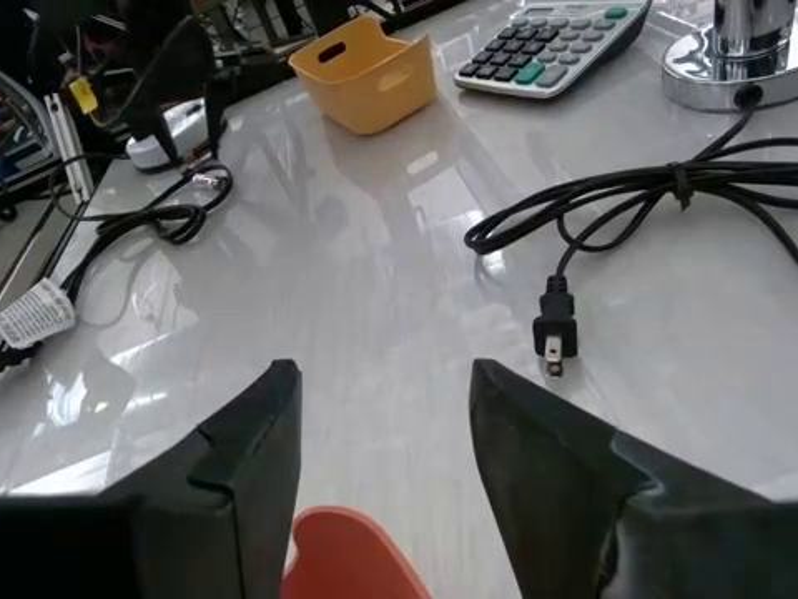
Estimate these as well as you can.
[INFO] fingertips → the yellow container seen at (381, 77): 410 millimeters.
[INFO] fingertips → the calculator seen at (562, 35): 449 millimeters.
